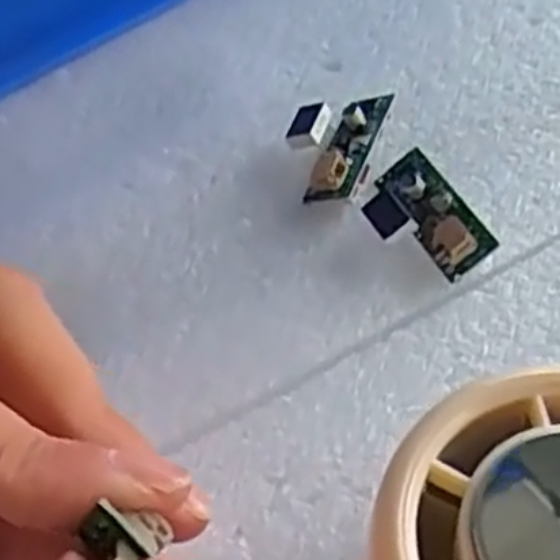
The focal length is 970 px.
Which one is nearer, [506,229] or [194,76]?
[506,229]

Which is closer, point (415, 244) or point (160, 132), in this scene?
point (415, 244)

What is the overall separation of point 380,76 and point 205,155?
5.5 centimetres

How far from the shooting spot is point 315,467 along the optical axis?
0.197 metres

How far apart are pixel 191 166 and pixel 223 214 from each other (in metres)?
0.019

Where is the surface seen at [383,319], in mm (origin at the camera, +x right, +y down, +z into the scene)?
(23, 9, 217)

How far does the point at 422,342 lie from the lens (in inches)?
8.37

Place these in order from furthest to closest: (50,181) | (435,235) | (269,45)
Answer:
(269,45), (50,181), (435,235)

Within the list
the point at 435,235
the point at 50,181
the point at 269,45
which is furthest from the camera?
the point at 269,45

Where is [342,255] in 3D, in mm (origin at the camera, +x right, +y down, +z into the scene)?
(15, -6, 233)

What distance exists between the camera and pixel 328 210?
0.240 meters

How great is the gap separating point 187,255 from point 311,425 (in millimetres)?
60

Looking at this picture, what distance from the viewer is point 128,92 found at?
0.279 m

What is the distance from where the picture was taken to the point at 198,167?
0.839ft

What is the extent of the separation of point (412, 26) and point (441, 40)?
1.1 centimetres

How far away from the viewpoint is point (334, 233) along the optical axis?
0.778 ft

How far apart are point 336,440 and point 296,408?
0.012 m

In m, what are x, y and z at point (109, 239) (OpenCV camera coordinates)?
(-0.043, -0.010, 0.244)

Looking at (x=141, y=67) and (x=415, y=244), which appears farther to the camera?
(x=141, y=67)

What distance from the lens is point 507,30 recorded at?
0.914ft

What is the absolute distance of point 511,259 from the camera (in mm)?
225

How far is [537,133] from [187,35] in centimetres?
11.1

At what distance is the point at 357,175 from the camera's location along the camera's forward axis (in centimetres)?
24.3
